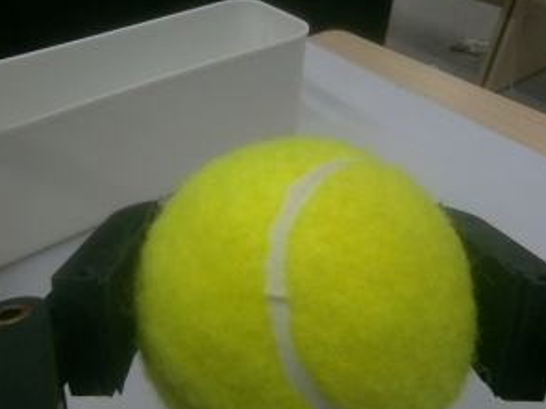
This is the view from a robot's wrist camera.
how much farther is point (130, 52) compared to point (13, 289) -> 0.059 metres
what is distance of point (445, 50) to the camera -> 1.998 metres
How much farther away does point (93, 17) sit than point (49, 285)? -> 0.744 metres
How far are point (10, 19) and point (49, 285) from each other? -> 0.920 metres
